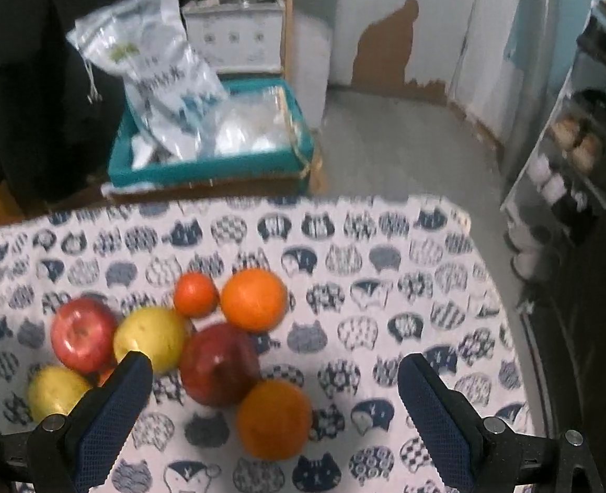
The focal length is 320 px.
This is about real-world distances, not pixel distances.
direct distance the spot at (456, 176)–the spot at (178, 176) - 107.1 cm.
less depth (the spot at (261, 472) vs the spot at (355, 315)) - The spot at (261, 472).
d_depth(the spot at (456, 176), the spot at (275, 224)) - 79.4 cm.
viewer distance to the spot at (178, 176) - 48.7 cm.
